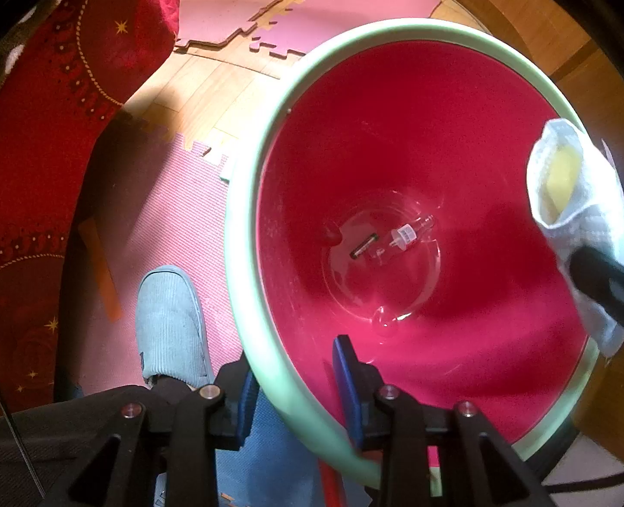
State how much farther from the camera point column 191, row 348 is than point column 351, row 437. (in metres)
0.216 metres
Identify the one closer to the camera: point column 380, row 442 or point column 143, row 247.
Point column 380, row 442
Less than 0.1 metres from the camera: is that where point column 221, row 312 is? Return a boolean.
False
